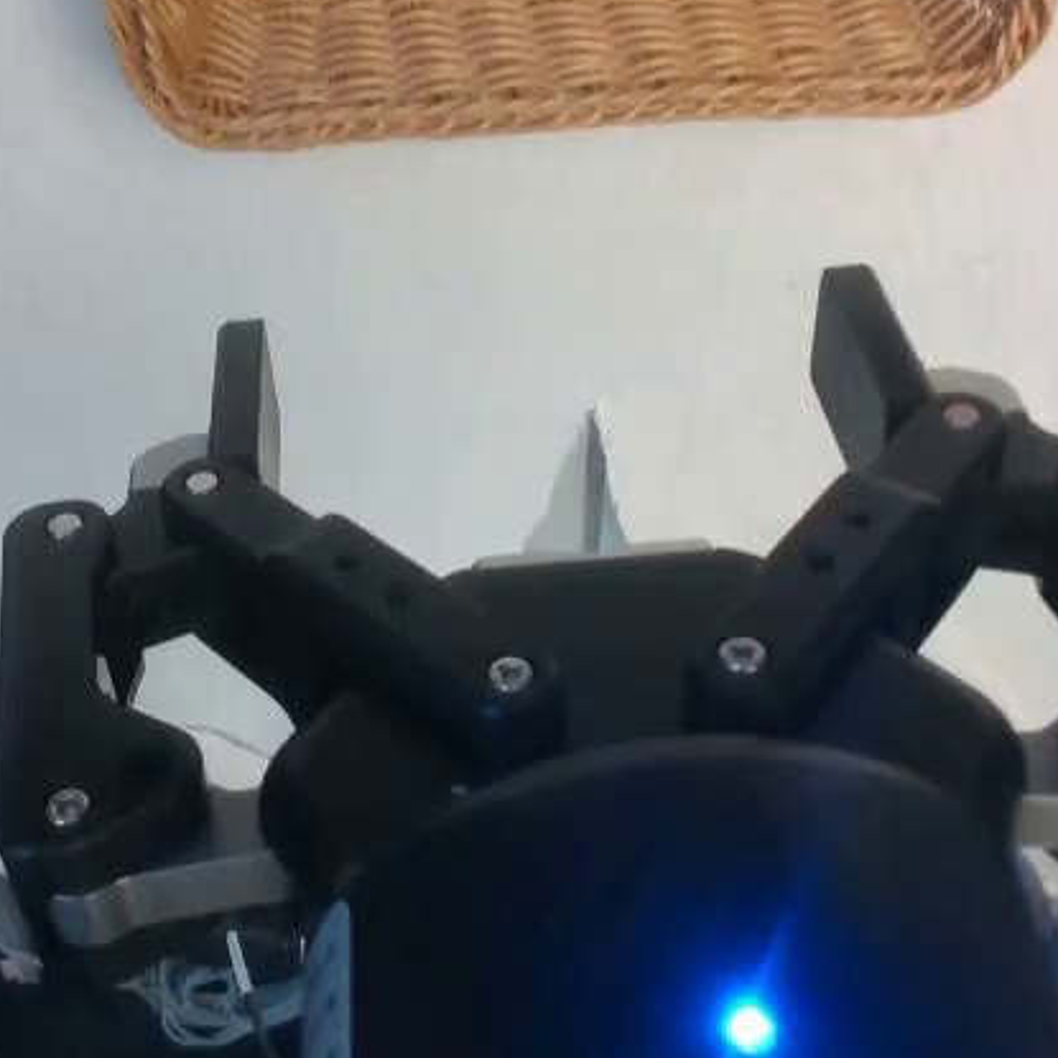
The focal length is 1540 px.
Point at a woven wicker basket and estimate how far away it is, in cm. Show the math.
Position in the image: (274, 24)
Endpoints: (113, 25), (1046, 25)
Size in the image = 1046 - 113 = 933 px
Actual size ≈ 29.4 cm
Depth = focal length × actual size / size in the image = 1540 × 29.4 / 933 = 48.5 cm
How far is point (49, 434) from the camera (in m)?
0.710
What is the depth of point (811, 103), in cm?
51.5
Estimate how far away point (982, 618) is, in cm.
79.6
